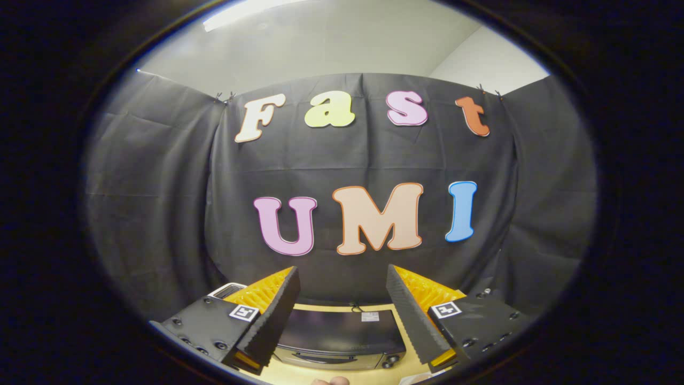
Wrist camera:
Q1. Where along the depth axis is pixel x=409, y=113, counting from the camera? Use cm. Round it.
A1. 68

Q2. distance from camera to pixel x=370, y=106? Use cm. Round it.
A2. 69

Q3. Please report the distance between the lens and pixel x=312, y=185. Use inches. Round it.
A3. 27

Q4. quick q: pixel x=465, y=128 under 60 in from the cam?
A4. yes

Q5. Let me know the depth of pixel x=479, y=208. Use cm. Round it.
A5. 64

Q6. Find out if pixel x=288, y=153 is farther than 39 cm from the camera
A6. yes

